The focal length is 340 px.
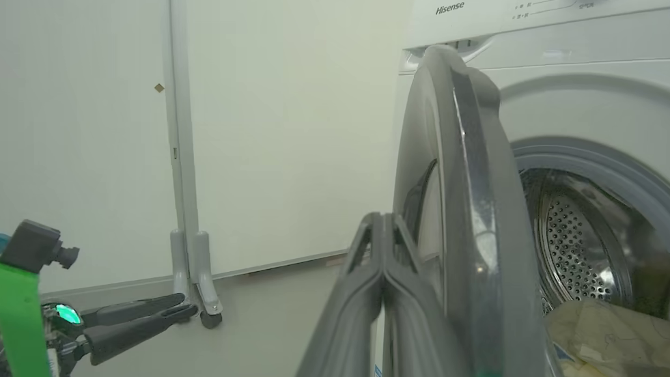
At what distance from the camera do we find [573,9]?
0.255 meters

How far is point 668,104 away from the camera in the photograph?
0.680 ft

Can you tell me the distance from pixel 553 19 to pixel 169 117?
2.815 feet

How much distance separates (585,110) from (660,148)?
61 mm

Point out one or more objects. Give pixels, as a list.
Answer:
- small castor (210, 319)

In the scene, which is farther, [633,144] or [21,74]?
[21,74]

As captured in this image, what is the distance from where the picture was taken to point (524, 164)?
1.036ft

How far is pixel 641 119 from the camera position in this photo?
0.226 meters

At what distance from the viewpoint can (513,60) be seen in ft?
0.998

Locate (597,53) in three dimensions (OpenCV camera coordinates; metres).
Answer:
(0.204, -0.106, 0.242)

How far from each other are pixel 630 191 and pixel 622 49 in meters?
0.108

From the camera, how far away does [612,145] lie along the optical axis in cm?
24.7

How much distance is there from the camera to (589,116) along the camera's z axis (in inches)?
10.14

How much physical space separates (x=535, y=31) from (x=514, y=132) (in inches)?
3.63

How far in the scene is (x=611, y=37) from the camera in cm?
23.2

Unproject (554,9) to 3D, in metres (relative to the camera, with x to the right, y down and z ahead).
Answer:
(0.186, -0.153, 0.268)
